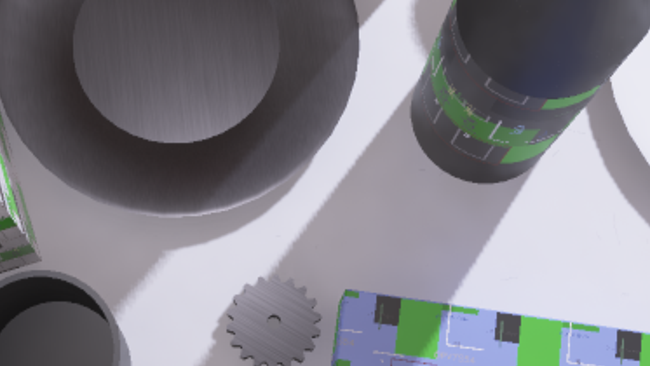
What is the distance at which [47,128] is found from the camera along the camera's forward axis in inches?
28.05

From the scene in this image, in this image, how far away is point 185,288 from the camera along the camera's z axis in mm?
710

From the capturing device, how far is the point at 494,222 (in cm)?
73.0

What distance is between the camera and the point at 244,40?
0.74m

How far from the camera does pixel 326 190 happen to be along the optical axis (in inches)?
28.65

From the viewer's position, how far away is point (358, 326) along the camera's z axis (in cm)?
66.8

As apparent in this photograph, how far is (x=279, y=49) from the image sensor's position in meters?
0.74

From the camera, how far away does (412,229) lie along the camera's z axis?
726mm

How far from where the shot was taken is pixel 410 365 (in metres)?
0.67
